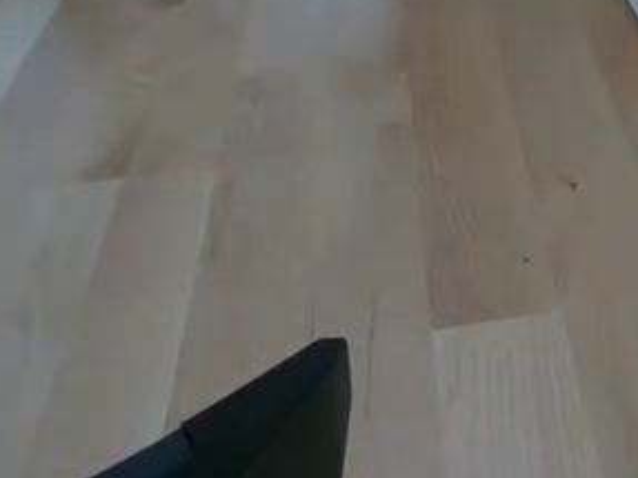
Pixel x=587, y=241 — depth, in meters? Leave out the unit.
0.251

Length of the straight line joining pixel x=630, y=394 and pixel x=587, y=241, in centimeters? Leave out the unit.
6.5

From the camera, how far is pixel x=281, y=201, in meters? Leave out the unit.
0.307

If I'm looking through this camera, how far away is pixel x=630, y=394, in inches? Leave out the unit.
8.1

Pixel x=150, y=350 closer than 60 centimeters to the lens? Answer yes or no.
yes

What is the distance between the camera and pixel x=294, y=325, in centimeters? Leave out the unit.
25.8

